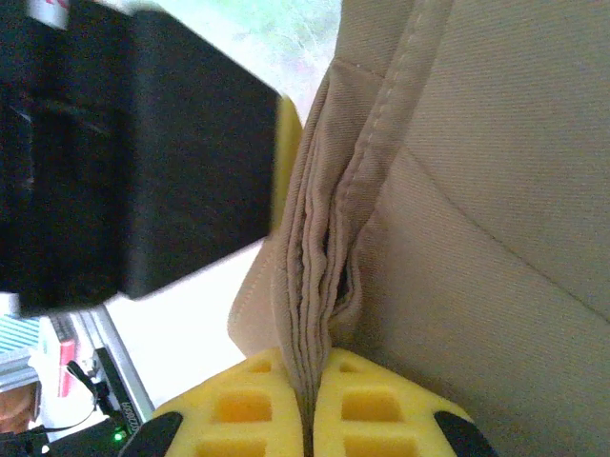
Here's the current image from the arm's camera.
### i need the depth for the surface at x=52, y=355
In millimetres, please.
475 mm.

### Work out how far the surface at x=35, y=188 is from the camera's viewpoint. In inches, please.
2.6 in.

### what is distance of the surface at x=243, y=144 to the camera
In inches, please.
3.4 in.

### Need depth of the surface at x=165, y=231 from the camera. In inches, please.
3.1 in.

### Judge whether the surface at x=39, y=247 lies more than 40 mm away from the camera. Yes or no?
Yes.

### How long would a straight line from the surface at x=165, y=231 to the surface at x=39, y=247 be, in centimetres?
2.2 cm.

